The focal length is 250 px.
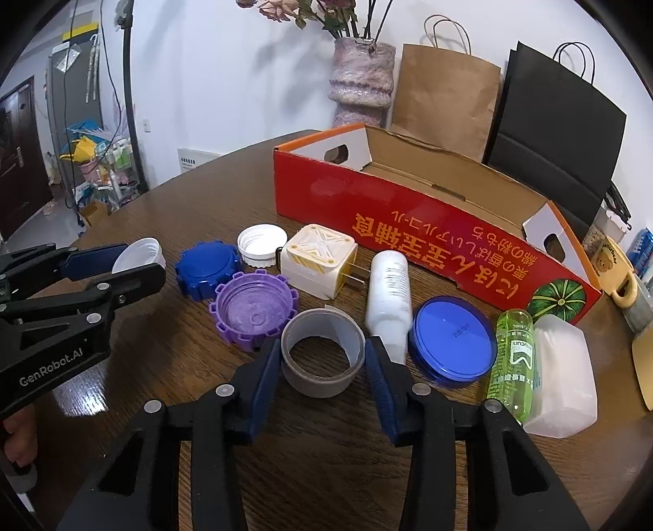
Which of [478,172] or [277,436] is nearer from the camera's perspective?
[277,436]

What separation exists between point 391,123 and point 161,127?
113.6 centimetres

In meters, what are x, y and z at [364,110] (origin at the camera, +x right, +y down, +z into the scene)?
(0.081, -0.326, 0.412)

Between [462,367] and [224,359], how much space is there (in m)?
0.145

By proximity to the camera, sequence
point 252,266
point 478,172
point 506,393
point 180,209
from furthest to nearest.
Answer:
point 478,172 > point 180,209 > point 252,266 > point 506,393

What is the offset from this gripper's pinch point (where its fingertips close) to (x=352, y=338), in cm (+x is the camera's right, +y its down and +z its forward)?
(1.5, -0.2, 0.8)

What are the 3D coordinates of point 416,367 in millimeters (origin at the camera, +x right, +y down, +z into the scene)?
(59, 57, 143)

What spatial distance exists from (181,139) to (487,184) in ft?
3.856

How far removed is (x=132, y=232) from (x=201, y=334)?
0.580 feet

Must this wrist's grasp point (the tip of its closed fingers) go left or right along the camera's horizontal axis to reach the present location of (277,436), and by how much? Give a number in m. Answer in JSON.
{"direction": "left", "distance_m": 0.025}

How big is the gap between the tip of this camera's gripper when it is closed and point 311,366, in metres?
0.021

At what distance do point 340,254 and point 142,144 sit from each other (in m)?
1.656

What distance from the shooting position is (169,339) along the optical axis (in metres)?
0.141

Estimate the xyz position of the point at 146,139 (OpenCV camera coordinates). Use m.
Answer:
(-1.038, -0.806, 1.031)

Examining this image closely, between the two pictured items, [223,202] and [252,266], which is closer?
[252,266]

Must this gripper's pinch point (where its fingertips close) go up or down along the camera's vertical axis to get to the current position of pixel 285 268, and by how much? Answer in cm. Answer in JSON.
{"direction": "up", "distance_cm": 4.2}

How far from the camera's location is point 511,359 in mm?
117

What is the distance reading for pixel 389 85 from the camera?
1.220 feet

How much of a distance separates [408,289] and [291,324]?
0.265 ft

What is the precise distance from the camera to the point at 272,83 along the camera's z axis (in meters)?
0.552

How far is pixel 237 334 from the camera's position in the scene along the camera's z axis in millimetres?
129

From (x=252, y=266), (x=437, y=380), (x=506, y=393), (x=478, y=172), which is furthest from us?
(x=478, y=172)

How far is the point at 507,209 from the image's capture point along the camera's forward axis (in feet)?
1.000

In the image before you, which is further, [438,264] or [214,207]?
[214,207]

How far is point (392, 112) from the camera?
44.3 centimetres

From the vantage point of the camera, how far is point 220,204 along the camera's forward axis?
0.865 feet

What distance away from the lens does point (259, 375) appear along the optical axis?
7.9 centimetres
